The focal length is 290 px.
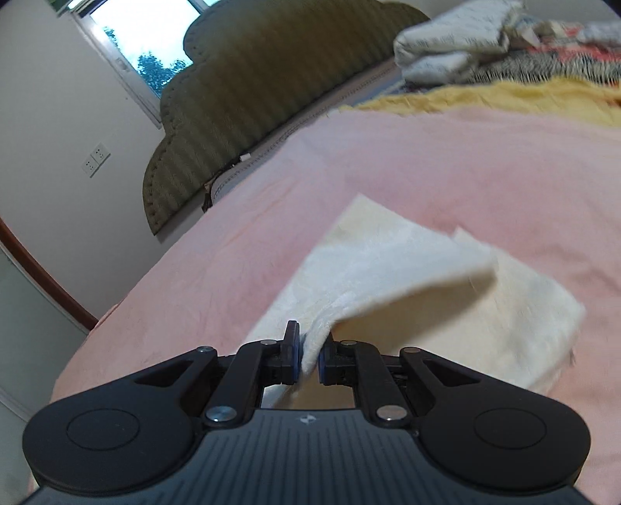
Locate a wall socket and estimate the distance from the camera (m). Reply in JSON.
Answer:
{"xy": [98, 156], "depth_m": 1.101}

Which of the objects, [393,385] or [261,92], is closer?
[393,385]

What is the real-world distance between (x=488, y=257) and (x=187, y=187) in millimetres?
1368

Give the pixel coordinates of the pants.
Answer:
(388, 272)

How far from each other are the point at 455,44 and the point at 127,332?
0.928 metres

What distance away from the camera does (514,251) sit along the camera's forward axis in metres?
0.151

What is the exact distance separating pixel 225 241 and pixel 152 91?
1149 millimetres

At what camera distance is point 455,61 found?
1.456ft

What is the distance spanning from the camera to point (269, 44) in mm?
1080

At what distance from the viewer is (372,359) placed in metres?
0.084

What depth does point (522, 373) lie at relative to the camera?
0.105m

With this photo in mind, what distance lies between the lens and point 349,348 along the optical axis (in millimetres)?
97

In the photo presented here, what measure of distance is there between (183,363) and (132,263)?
1.580 metres

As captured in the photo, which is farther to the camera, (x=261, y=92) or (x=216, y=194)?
(x=261, y=92)

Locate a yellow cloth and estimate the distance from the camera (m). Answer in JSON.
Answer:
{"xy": [504, 97], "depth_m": 0.292}

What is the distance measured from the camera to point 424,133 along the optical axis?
0.328 metres

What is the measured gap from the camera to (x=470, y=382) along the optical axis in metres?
0.066

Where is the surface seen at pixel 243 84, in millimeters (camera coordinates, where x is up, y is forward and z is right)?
(814, 1141, -297)

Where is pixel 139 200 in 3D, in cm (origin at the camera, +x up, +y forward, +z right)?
(30.4, 125.6, -84.3)

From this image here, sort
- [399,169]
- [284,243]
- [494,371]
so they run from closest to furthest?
[494,371] → [399,169] → [284,243]
